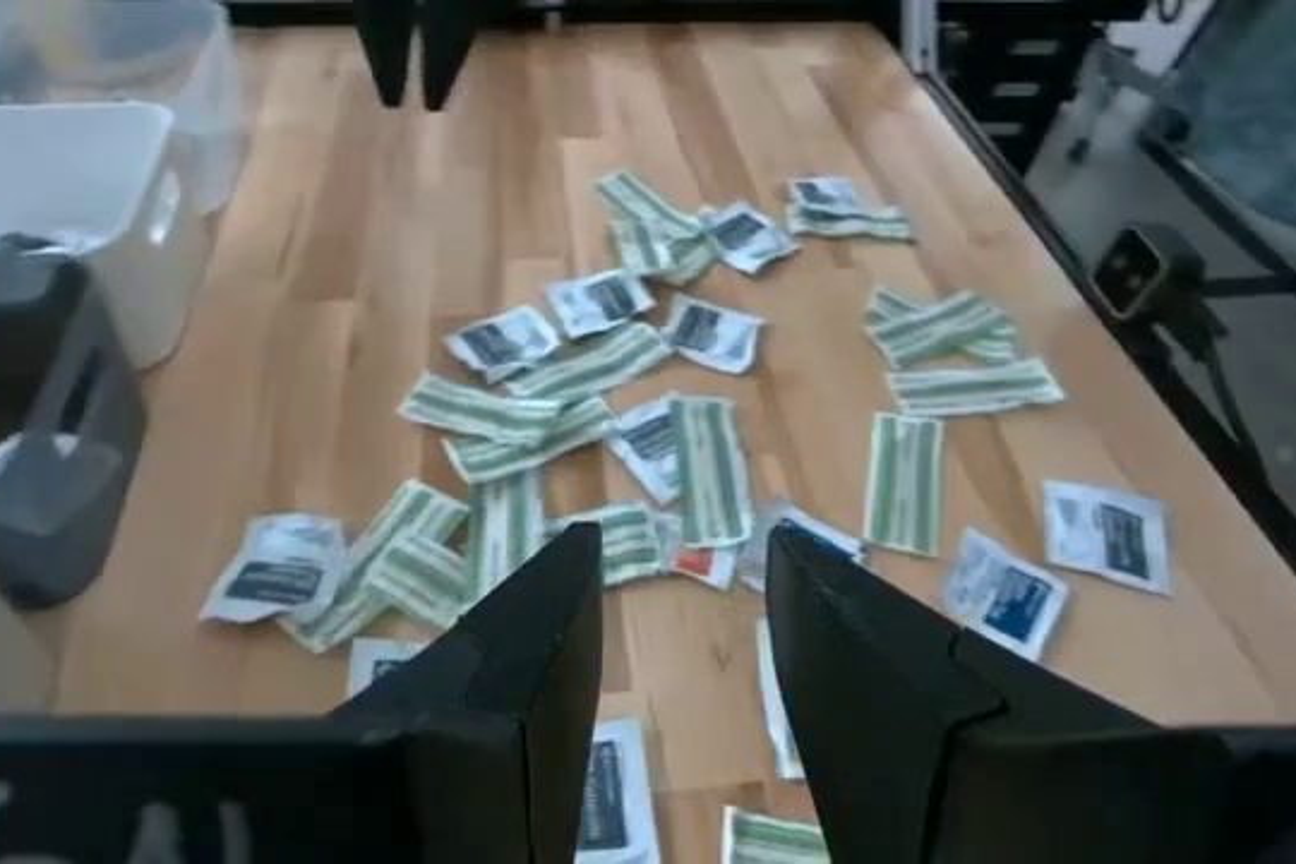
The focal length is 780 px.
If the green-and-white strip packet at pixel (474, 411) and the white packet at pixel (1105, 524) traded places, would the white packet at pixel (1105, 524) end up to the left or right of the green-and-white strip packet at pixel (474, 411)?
left
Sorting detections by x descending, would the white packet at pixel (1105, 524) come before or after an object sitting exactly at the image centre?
before
